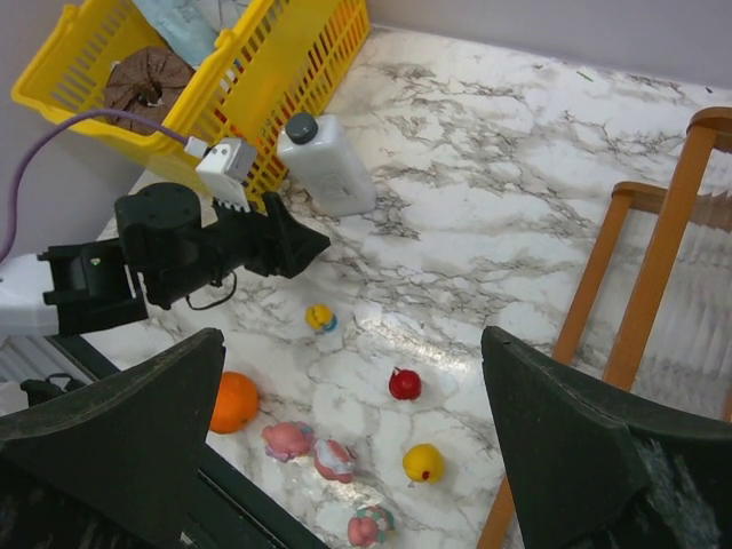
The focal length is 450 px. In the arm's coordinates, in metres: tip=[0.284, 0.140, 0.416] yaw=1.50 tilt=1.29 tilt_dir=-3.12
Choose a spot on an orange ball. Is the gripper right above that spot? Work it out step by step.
Orange ball: pixel (237, 399)
Where the gripper would land: (471, 428)
Offset right in the image ≈ -0.268 m
Offset up in the image ≈ 0.036 m
Image right, in the arm's axes = (cos(yaw), sin(yaw)) = (cos(1.50), sin(1.50)) = (0.071, 0.997)
Image up, in the arm's axes = (-sin(yaw), cos(yaw)) = (-0.997, 0.071)
Move = offset right × image right + offset up × image up = -0.268 × (0.071, 0.997) + 0.036 × (-0.997, 0.071) = (-0.055, -0.265) m
New position = tip + move = (0.284, 0.140) + (-0.055, -0.265) = (0.229, -0.125) m
Distance to move = √((-0.055)² + (-0.265)²) = 0.271 m
Lined up (within 0.02 m)? 0.271 ≥ 0.02, so no
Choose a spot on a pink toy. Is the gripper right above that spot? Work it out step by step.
Pink toy: pixel (288, 439)
Where the gripper would land: (471, 428)
Offset right in the image ≈ -0.201 m
Offset up in the image ≈ -0.011 m
Image right, in the arm's axes = (cos(yaw), sin(yaw)) = (cos(1.50), sin(1.50)) = (0.071, 0.997)
Image up, in the arm's axes = (-sin(yaw), cos(yaw)) = (-0.997, 0.071)
Move = offset right × image right + offset up × image up = -0.201 × (0.071, 0.997) + (-0.011) × (-0.997, 0.071) = (-0.003, -0.201) m
New position = tip + move = (0.284, 0.140) + (-0.003, -0.201) = (0.281, -0.061) m
Distance to move = √((-0.003)² + (-0.201)²) = 0.201 m
Lined up (within 0.02 m)? 0.201 ≥ 0.02, so no
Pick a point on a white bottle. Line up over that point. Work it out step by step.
White bottle: pixel (316, 149)
Where the gripper would land: (471, 428)
Offset right in the image ≈ -0.128 m
Offset up in the image ≈ 0.291 m
Image right, in the arm's axes = (cos(yaw), sin(yaw)) = (cos(1.50), sin(1.50)) = (0.071, 0.997)
Image up, in the arm's axes = (-sin(yaw), cos(yaw)) = (-0.997, 0.071)
Move = offset right × image right + offset up × image up = -0.128 × (0.071, 0.997) + 0.291 × (-0.997, 0.071) = (-0.299, -0.107) m
New position = tip + move = (0.284, 0.140) + (-0.299, -0.107) = (-0.015, 0.033) m
Distance to move = √((-0.299)² + (-0.107)²) = 0.318 m
Lined up before the move (within 0.02 m)? 0.318 ≥ 0.02, so no
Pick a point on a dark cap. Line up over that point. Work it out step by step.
Dark cap: pixel (301, 128)
Where the gripper would land: (471, 428)
Offset right in the image ≈ -0.137 m
Offset up in the image ≈ 0.305 m
Image right, in the arm's axes = (cos(yaw), sin(yaw)) = (cos(1.50), sin(1.50)) = (0.071, 0.997)
Image up, in the arm's axes = (-sin(yaw), cos(yaw)) = (-0.997, 0.071)
Move = offset right × image right + offset up × image up = -0.137 × (0.071, 0.997) + 0.305 × (-0.997, 0.071) = (-0.314, -0.115) m
New position = tip + move = (0.284, 0.140) + (-0.314, -0.115) = (-0.030, 0.025) m
Distance to move = √((-0.314)² + (-0.115)²) = 0.334 m
Lined up before the move (within 0.02 m)? 0.334 ≥ 0.02, so no
